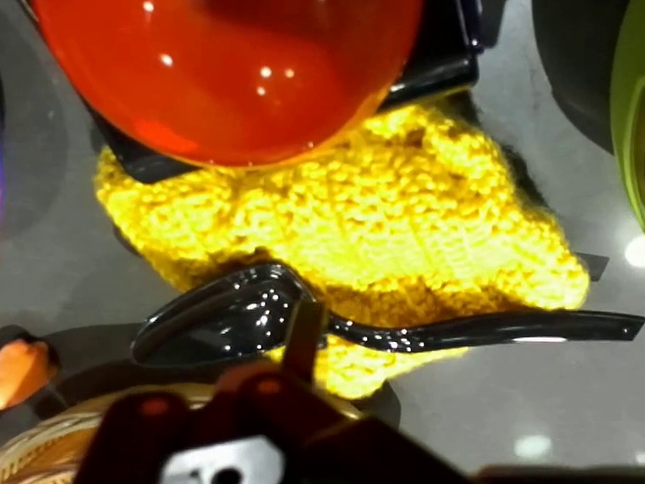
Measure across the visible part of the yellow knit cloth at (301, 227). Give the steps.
Real span: about 15.7 cm
Endpoints: (133, 245), (526, 204)
Span in pixels = sqrt((526 - 133)^2 + (245 - 204)^2) = 395 px
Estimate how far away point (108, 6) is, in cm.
13.1
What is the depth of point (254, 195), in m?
0.233
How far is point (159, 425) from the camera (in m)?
0.102
